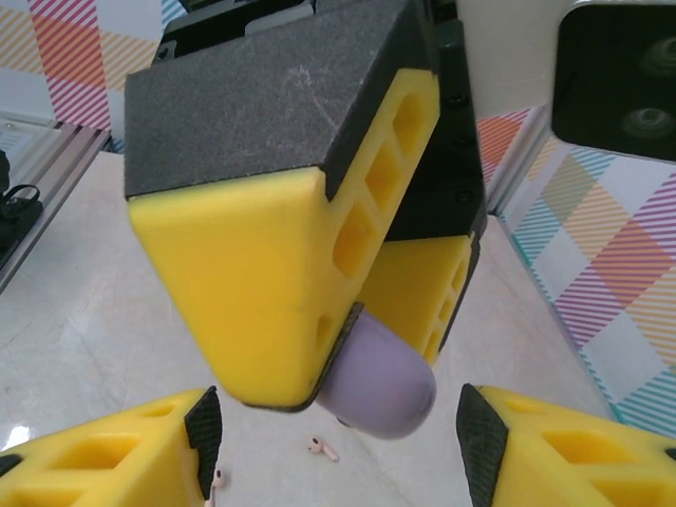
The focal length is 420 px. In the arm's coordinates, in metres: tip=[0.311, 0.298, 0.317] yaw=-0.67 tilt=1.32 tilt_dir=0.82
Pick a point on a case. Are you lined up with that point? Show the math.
Case: at (382, 378)
Going straight down, the gripper lands at: (339, 411)
Error right in the picture ≈ 0.002 m
Error up in the picture ≈ -0.004 m
Picture right, in the arm's axes = (cos(yaw), sin(yaw)) = (cos(-0.67), sin(-0.67)) = (0.784, -0.621)
Picture up, in the arm's axes = (-sin(yaw), cos(yaw)) = (0.621, 0.784)
Move = error right · picture right + error up · picture up = 0.002 · (0.784, -0.621) + (-0.004) · (0.621, 0.784) = (-0.001, -0.004) m
Goal = tip + move = (0.311, 0.298) + (-0.001, -0.004) = (0.310, 0.294) m
Length of the move = √((-0.001)² + (-0.004)²) = 0.004 m
Lined up (within 0.02 m)? 0.004 < 0.02, so yes
